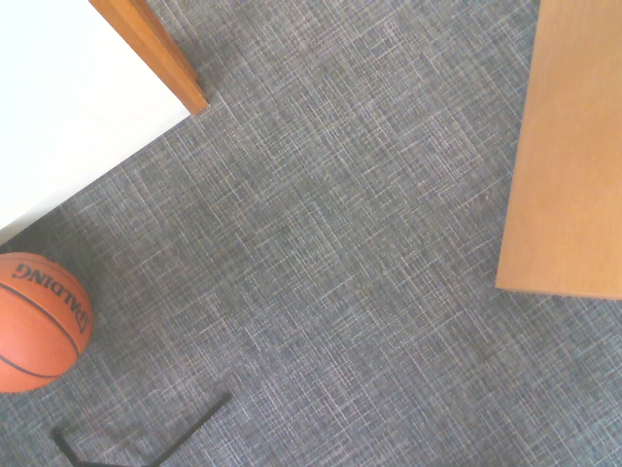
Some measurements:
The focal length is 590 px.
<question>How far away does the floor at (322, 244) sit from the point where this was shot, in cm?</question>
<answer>109.8 cm</answer>
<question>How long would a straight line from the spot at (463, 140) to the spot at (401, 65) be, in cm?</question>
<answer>18.3 cm</answer>
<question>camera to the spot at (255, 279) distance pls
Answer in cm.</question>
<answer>109.7 cm</answer>
